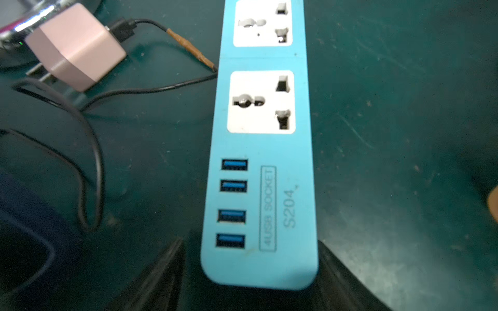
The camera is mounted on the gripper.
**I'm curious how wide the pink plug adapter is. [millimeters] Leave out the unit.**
47

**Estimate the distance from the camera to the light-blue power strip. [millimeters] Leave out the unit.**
80

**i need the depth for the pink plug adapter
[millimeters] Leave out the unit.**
120

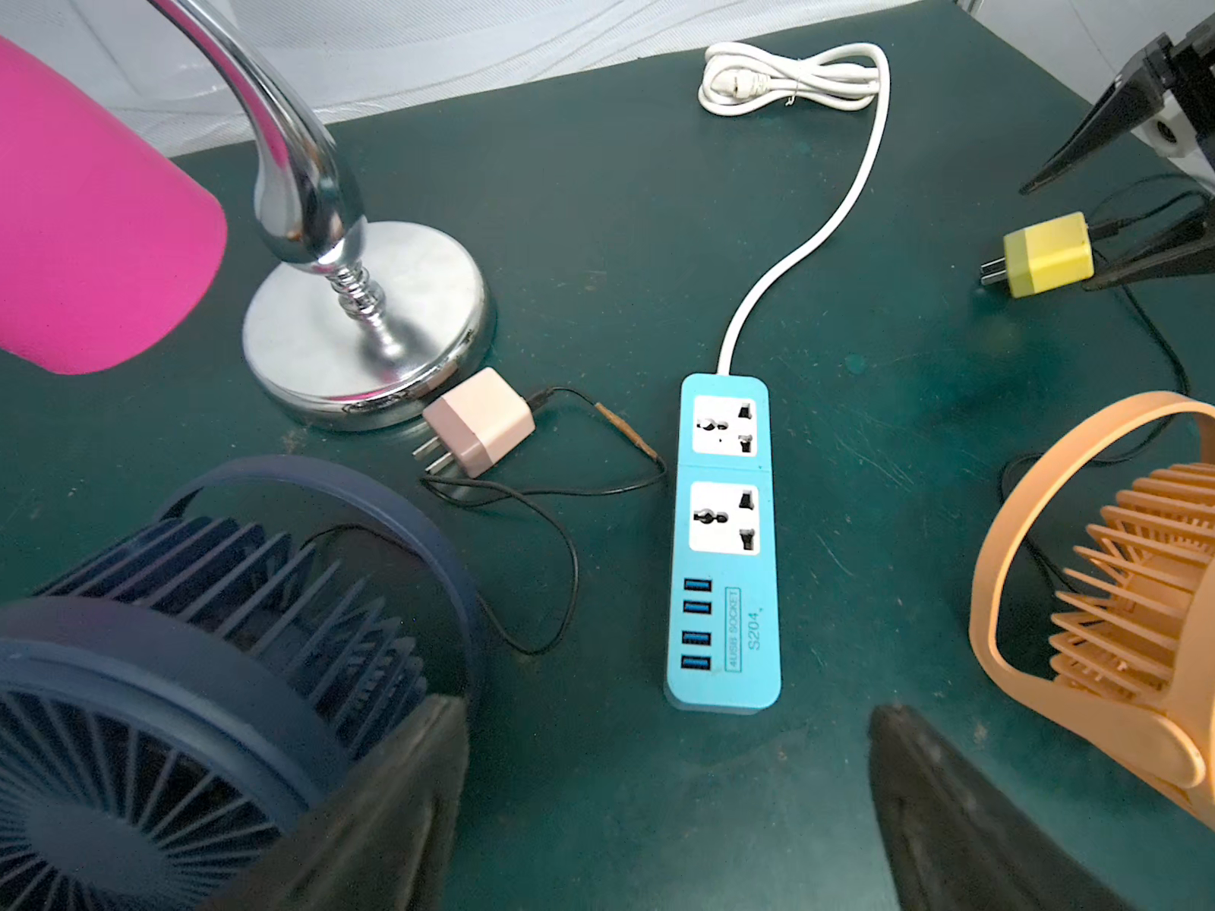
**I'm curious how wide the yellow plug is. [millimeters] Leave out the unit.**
40

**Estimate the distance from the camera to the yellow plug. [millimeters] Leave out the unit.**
315

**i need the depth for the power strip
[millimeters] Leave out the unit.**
238

